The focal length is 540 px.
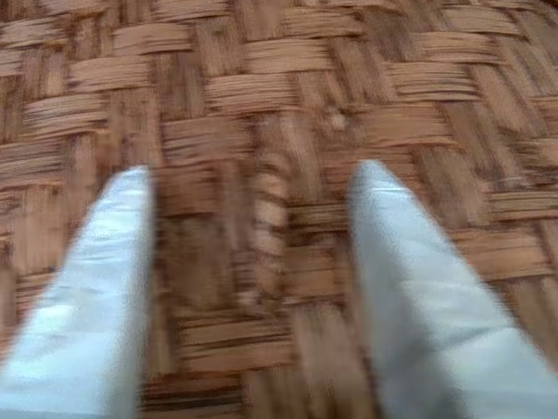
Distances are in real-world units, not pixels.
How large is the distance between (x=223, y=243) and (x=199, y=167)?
2.0 cm

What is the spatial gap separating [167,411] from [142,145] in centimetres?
6.1

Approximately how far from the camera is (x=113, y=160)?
0.125 meters

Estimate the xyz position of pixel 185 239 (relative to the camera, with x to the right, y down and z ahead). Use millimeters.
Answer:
(-21, 7, 118)

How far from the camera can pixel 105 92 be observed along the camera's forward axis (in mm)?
132

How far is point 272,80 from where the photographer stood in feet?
0.447

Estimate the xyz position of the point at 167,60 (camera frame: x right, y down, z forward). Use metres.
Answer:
(-0.029, -0.039, 0.137)

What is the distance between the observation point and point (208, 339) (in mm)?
113

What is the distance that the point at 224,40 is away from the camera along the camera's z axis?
14.0 centimetres

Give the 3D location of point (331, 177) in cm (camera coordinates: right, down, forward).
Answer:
(1.2, -0.8, 12.7)

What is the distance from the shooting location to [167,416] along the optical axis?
106mm

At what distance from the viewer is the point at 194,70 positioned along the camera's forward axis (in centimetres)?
13.6

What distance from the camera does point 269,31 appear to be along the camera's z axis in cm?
14.2

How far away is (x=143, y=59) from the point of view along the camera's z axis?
0.136 m
